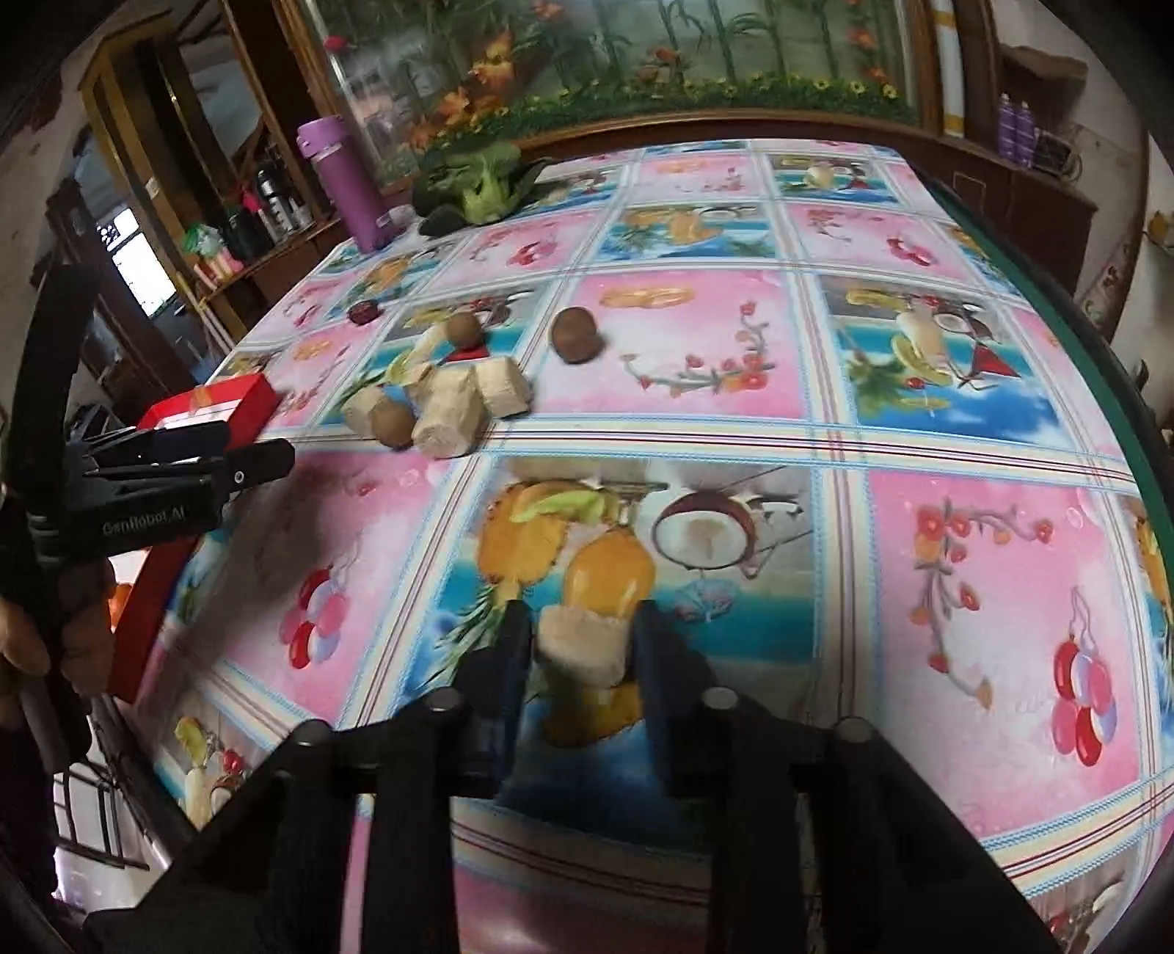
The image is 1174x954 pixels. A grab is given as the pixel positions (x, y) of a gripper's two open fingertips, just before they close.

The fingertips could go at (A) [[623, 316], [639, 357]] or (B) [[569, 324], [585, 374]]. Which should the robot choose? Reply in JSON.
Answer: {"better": "B", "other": "misses"}

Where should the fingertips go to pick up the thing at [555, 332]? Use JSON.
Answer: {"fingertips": [[535, 329], [640, 356]]}

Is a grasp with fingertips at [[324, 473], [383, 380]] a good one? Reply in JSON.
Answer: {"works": false, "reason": "off_balance"}

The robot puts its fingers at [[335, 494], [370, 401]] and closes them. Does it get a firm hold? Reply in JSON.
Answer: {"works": false, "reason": "off_balance"}

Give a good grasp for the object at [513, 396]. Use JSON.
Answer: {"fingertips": [[354, 484], [446, 360]]}

